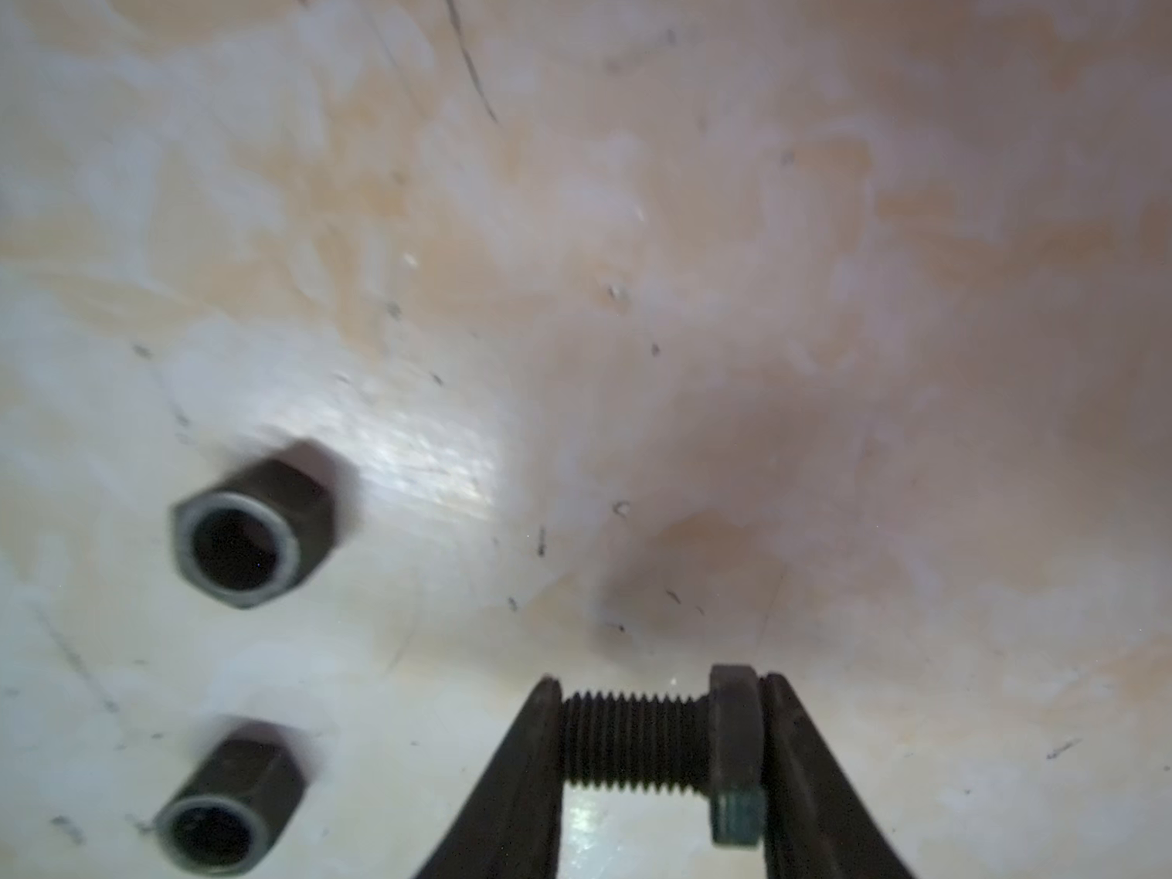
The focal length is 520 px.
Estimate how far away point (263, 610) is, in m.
0.103
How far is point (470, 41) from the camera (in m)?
0.082
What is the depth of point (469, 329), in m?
0.093
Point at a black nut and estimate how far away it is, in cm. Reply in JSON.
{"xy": [256, 529], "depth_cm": 9.4}
